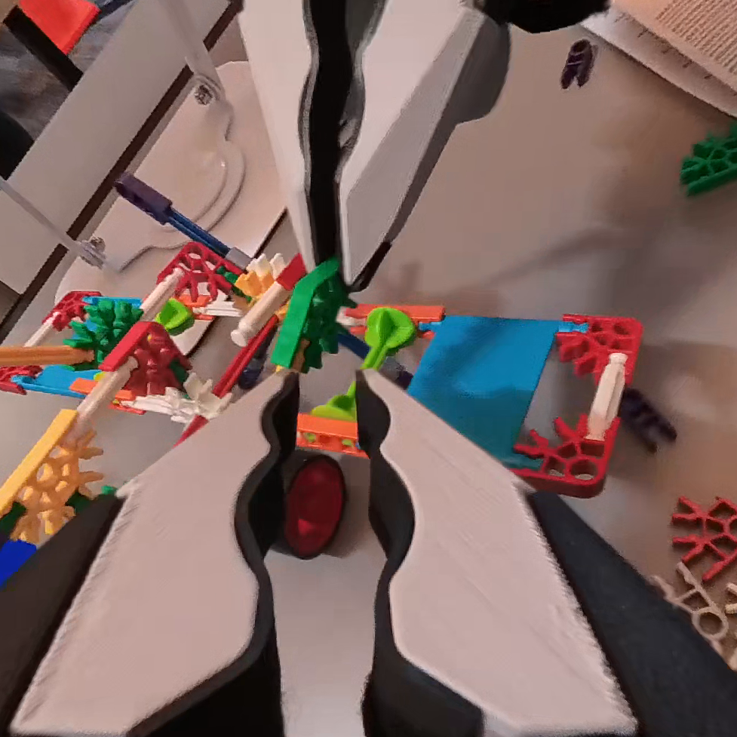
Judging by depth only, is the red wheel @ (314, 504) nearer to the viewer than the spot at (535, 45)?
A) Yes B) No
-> A
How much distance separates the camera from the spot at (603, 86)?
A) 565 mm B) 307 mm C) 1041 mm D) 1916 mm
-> B
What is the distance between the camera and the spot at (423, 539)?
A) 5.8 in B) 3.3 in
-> B
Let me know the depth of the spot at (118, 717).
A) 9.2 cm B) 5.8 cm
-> B
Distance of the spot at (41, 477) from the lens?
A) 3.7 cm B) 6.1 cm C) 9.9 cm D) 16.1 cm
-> D
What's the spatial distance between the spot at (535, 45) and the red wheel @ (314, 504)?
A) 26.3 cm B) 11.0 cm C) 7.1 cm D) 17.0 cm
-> A
